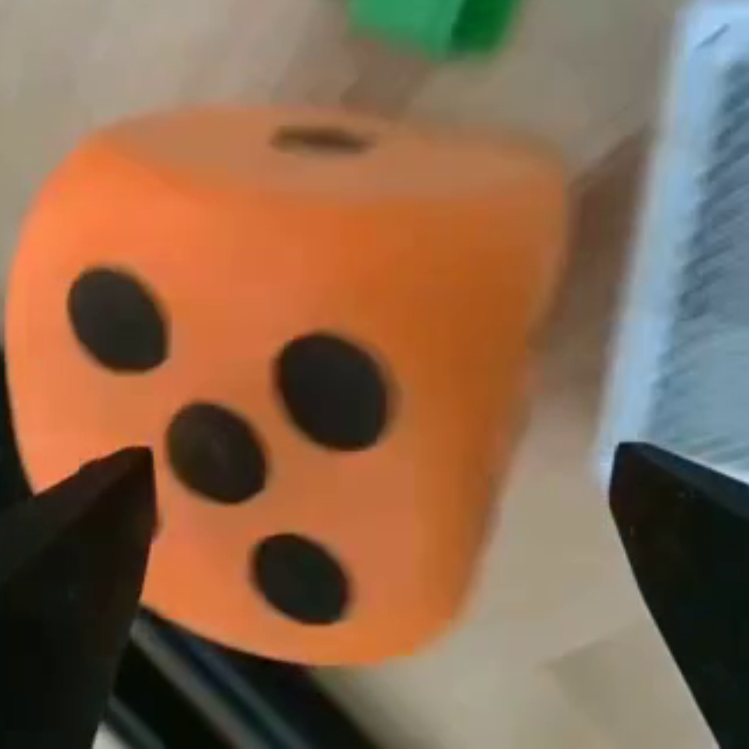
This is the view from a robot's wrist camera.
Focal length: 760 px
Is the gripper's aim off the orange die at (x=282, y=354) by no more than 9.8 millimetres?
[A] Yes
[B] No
B
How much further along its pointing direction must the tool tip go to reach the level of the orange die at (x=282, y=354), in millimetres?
8 millimetres.
